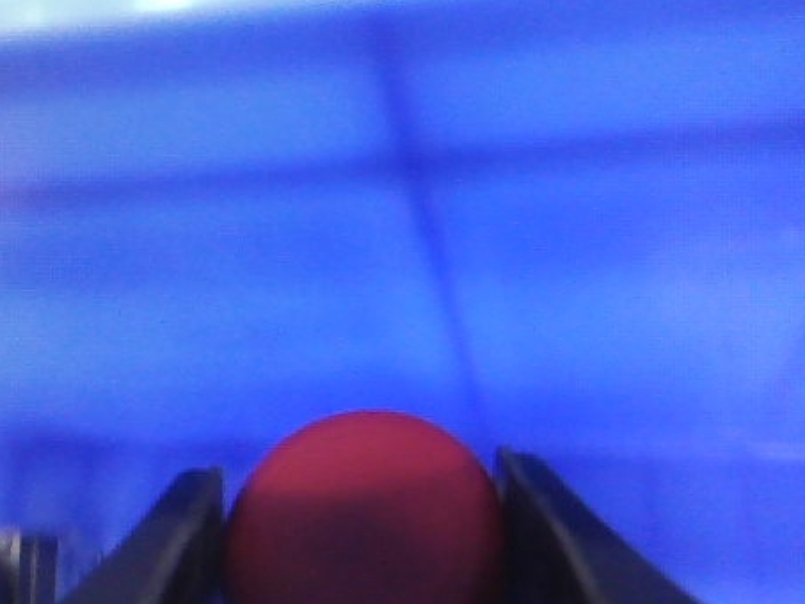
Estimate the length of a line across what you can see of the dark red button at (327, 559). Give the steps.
True span ≈ 3.2 cm
Opposite edges: (224, 559), (500, 559)
Span in the image = 500 − 224 = 276 px
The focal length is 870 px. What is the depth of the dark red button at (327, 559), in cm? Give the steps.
Distance from the camera = focal length × true span ÷ span in the image = 870 × 3.2 ÷ 276 = 10.1 cm
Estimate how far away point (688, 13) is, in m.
0.097
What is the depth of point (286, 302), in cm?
16.1
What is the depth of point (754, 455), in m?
0.214
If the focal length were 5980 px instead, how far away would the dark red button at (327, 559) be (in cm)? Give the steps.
Distance from the camera = focal length × true span ÷ span in the image = 5980 × 3.2 ÷ 276 = 69.3 cm
